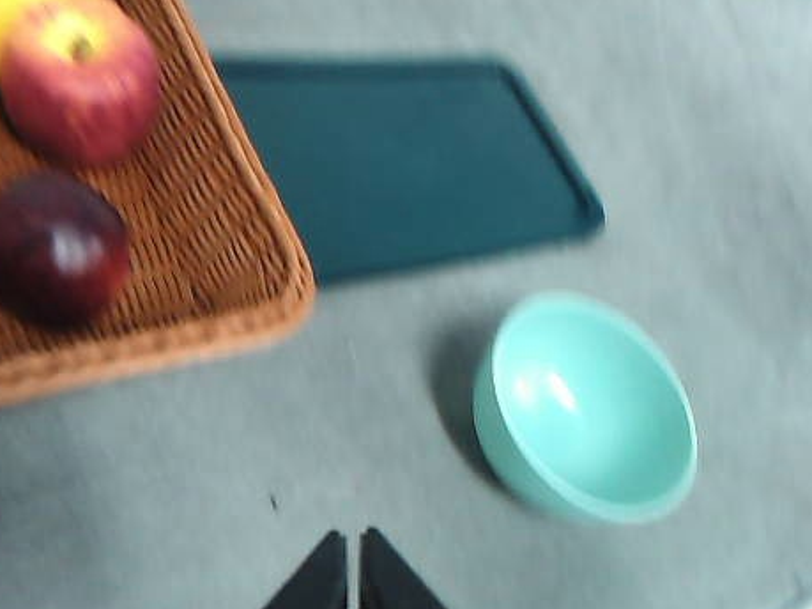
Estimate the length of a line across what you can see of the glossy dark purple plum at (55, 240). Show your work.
Actual size ≈ 5.9 cm
Endpoints: (18, 316), (83, 185)
Apparent size = √((83 - 18)² + (316 - 185)²) = 146 px
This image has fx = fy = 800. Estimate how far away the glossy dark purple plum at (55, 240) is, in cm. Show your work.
Depth = focal length × actual size / apparent size = 800 × 5.9 / 146 = 32.3 cm
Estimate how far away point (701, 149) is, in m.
0.660
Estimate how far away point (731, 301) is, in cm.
57.8
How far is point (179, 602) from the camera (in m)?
0.329
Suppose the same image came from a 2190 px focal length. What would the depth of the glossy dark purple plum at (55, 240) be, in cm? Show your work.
Depth = focal length × actual size / apparent size = 2190 × 5.9 / 146 = 88.5 cm
